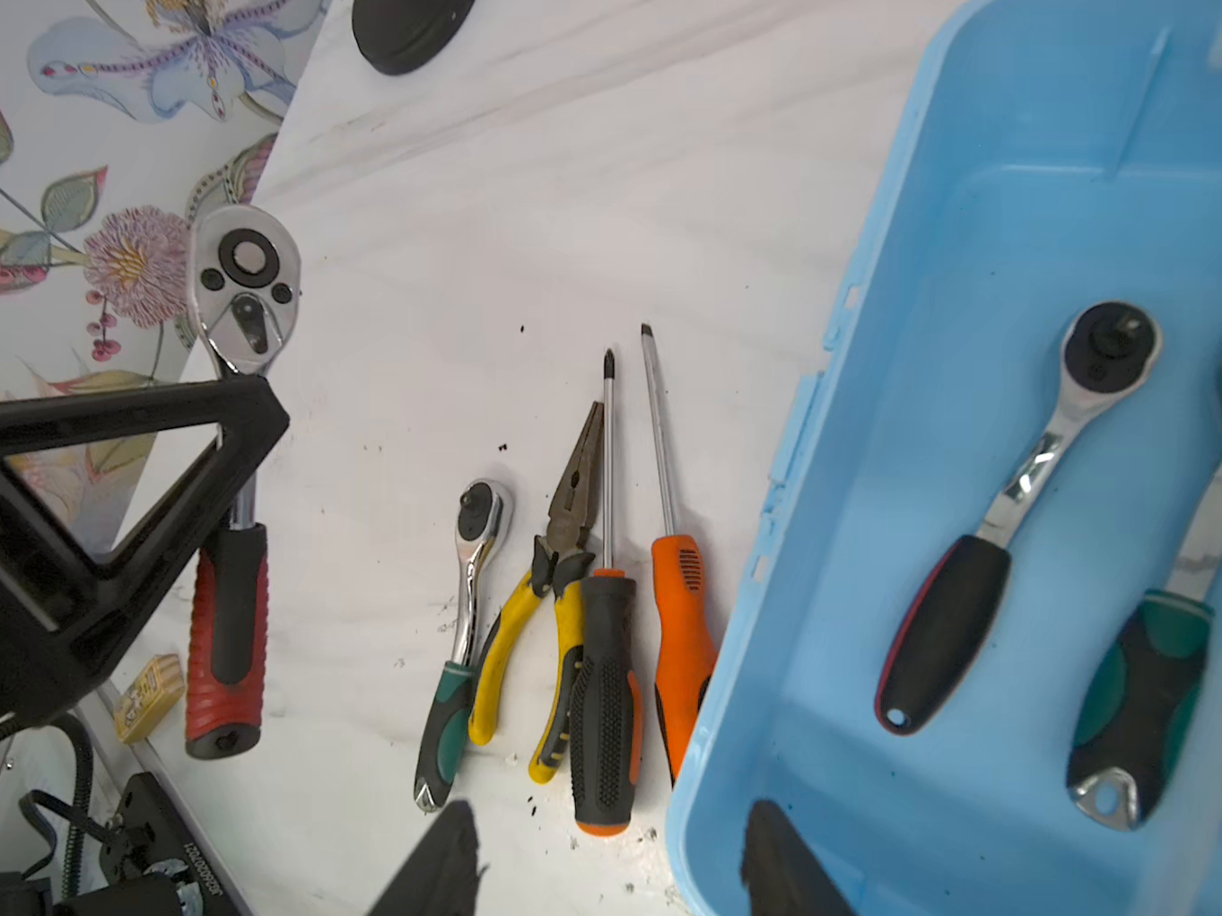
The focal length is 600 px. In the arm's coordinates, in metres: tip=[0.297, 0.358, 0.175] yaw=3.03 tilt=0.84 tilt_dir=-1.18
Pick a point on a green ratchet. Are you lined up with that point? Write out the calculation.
Green ratchet: pixel (1145, 689)
Where the gripper would land, going straight down: (795, 731)
Offset right in the picture ~ 0.102 m
Offset up in the picture ~ 0.016 m
Picture right, in the arm's axes = (cos(yaw), sin(yaw)) = (cos(3.03), sin(3.03)) = (-0.994, 0.111)
Picture up, in the arm's axes = (-sin(yaw), cos(yaw)) = (-0.111, -0.994)
Move = offset right * picture right + offset up * picture up = 0.102 * (-0.994, 0.111) + 0.016 * (-0.111, -0.994) = (-0.103, -0.005) m
Target = tip + move = (0.297, 0.358) + (-0.103, -0.005) = (0.194, 0.353) m
Distance to move = sqrt((-0.103)**2 + (-0.005)**2) = 0.103 m
Lined up (within 0.02 m)? 0.103 >= 0.02, so no
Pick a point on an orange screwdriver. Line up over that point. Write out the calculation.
Orange screwdriver: pixel (678, 569)
Where the gripper would land, going straight down: (795, 731)
Offset right in the picture ~ -0.038 m
Offset up in the picture ~ 0.059 m
Picture right, in the arm's axes = (cos(yaw), sin(yaw)) = (cos(3.03), sin(3.03)) = (-0.994, 0.111)
Picture up, in the arm's axes = (-sin(yaw), cos(yaw)) = (-0.111, -0.994)
Move = offset right * picture right + offset up * picture up = -0.038 * (-0.994, 0.111) + 0.059 * (-0.111, -0.994) = (0.031, -0.063) m
Target = tip + move = (0.297, 0.358) + (0.031, -0.063) = (0.328, 0.295) m
Distance to move = sqrt(0.031**2 + (-0.063)**2) = 0.070 m
Lined up before moving (within 0.02 m)? 0.070 >= 0.02, so no
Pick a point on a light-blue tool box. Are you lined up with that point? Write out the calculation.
Light-blue tool box: pixel (1104, 165)
Where the gripper would land, going straight down: (795, 731)
Offset right in the picture ~ 0.123 m
Offset up in the picture ~ 0.181 m
Picture right, in the arm's axes = (cos(yaw), sin(yaw)) = (cos(3.03), sin(3.03)) = (-0.994, 0.111)
Picture up, in the arm's axes = (-sin(yaw), cos(yaw)) = (-0.111, -0.994)
Move = offset right * picture right + offset up * picture up = 0.123 * (-0.994, 0.111) + 0.181 * (-0.111, -0.994) = (-0.142, -0.166) m
Target = tip + move = (0.297, 0.358) + (-0.142, -0.166) = (0.155, 0.192) m
Distance to move = sqrt((-0.142)**2 + (-0.166)**2) = 0.218 m
Lined up (within 0.02 m)? 0.218 >= 0.02, so no
